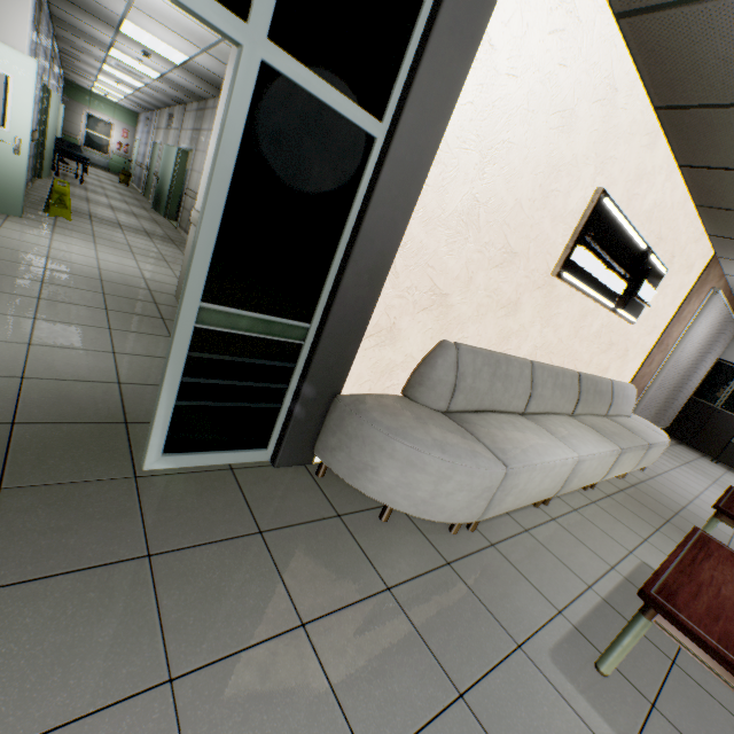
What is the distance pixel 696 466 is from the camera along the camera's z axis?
749 centimetres

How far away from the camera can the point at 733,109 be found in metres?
2.59

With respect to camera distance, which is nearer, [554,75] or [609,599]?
[554,75]

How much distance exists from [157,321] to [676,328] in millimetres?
7748

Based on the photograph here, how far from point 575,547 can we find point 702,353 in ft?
23.8

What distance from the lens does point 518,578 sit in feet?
7.53

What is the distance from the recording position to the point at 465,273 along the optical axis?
2.59 m

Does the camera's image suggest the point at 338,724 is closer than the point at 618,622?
Yes

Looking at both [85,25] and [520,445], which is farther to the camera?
[85,25]

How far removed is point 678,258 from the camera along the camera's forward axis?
4.76 m

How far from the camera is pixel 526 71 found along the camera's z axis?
2.10 metres

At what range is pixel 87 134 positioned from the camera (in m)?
18.4

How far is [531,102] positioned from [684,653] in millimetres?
3480

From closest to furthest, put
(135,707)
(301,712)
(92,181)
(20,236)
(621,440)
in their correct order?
(135,707) → (301,712) → (621,440) → (20,236) → (92,181)

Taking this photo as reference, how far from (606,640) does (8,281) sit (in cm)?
538

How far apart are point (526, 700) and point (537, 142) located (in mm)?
3051

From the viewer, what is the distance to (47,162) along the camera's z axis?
9.41m

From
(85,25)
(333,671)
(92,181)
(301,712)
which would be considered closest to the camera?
(301,712)

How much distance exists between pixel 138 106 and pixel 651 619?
2203 cm

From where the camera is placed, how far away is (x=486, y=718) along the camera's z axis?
146 cm

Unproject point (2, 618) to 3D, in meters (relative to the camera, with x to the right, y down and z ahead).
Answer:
(-1.17, 0.81, 1.18)

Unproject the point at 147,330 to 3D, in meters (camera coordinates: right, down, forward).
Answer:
(-2.12, -0.35, 3.54)

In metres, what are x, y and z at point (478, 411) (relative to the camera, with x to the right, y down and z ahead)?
(0.93, 0.37, 3.07)
